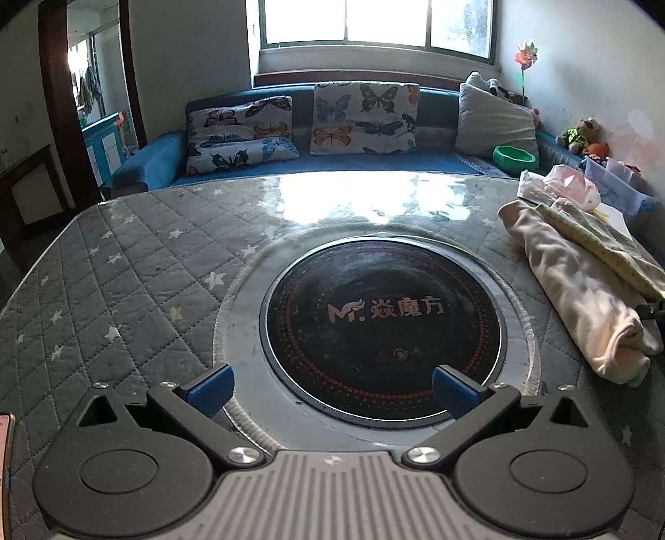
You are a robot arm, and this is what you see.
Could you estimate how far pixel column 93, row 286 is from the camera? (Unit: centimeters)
About 31.8 centimeters from the camera.
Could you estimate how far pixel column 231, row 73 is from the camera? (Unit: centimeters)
About 149.1 centimeters from the camera.
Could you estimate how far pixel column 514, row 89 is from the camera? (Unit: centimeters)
About 187.9 centimeters from the camera.
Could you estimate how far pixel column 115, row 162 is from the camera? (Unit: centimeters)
About 263.7 centimeters from the camera.
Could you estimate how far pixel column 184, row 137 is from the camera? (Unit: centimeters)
About 148.9 centimeters from the camera.
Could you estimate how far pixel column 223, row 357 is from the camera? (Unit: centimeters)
About 24.7 centimeters from the camera.
